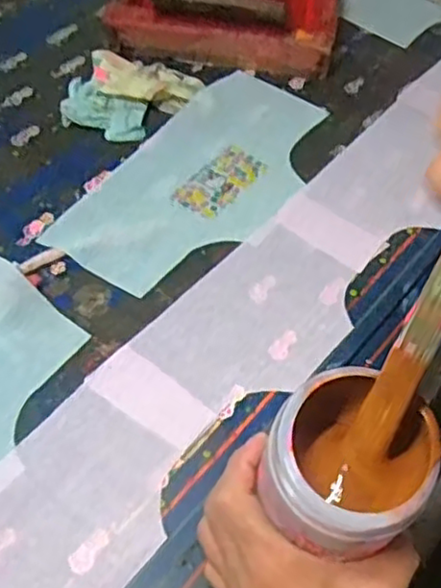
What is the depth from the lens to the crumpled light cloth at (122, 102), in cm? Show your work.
Edge pixels: (61, 117), (203, 84)
Actual size across the line of sight ≈ 15.3 cm
Size in pixels = sqrt((203 - 61)^2 + (117 - 84)^2) = 146 px
Focal length ≈ 670 px
Depth = focal length * actual size / size in pixels = 670 * 15.3 / 146 = 70.2 cm
